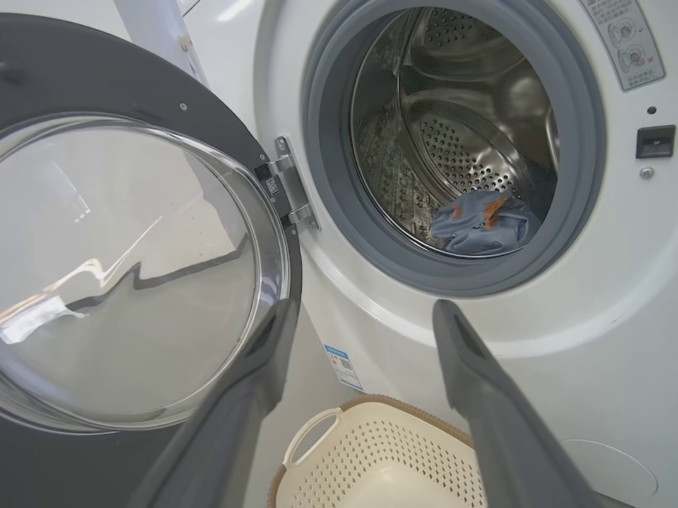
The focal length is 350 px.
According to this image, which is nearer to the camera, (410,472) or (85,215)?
(85,215)

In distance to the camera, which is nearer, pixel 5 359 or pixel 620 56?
pixel 620 56

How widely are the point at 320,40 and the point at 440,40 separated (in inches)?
10.90

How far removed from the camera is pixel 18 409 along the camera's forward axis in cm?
24.8

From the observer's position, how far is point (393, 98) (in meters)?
0.568

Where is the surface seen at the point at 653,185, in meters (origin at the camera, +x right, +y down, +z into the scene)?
(0.214, -0.046, 0.216)

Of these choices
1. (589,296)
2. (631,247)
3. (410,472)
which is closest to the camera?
(631,247)

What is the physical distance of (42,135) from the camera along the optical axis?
0.262 meters

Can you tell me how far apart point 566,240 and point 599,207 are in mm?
37

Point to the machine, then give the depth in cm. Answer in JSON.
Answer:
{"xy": [364, 310], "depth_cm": 48.8}

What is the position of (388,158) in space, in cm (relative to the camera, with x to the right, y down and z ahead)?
(8.8, -16.8, 59.9)

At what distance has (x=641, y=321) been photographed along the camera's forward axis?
0.245 metres

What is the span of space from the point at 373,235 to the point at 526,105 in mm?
328

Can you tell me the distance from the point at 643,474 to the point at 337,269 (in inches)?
15.90

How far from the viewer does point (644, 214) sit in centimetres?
22.7

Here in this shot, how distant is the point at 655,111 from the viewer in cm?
19.8

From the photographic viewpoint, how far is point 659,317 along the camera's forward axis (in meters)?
0.234

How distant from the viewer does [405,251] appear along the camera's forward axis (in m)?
0.452
